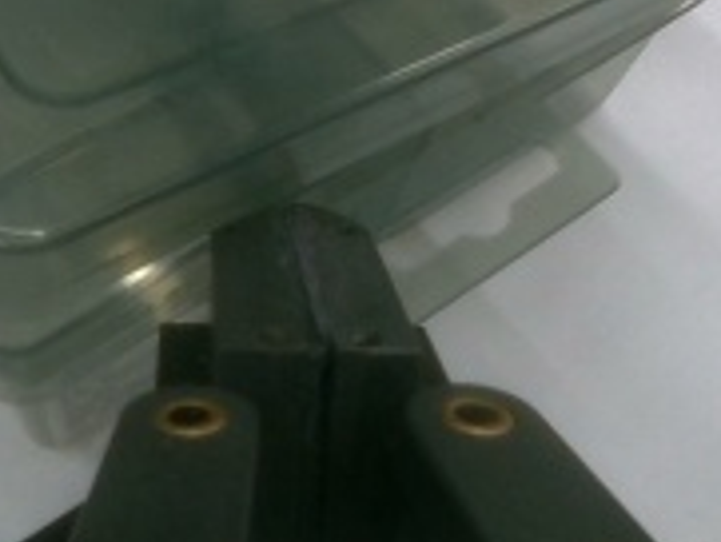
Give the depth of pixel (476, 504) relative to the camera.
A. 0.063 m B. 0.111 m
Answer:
A
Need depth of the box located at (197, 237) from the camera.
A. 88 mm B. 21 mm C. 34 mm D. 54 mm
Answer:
A
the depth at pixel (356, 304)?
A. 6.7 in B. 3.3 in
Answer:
B
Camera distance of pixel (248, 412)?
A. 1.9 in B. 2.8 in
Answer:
B
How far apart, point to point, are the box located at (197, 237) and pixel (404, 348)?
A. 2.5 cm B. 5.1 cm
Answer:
A
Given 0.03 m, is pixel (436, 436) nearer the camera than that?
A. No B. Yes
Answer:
A
